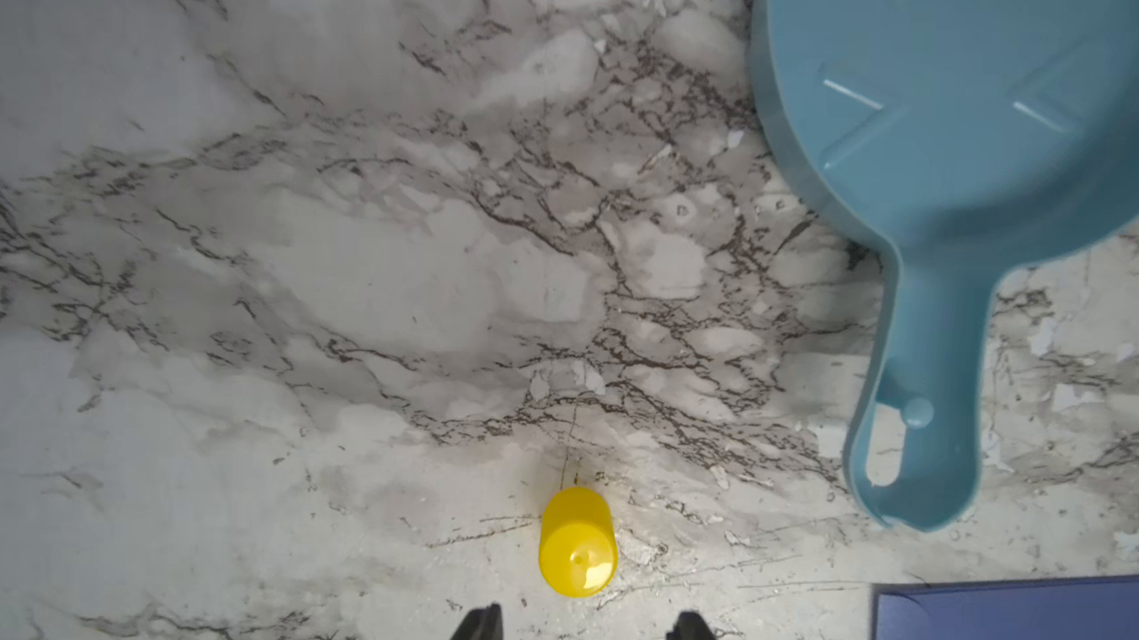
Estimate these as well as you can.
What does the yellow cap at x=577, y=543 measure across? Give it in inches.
About 0.9 in.
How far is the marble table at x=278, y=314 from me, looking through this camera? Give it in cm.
I'd say 15.8 cm.
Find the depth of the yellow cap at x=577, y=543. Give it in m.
It's roughly 0.138 m from the lens.
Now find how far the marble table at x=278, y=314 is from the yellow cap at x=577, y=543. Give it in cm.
12.7 cm
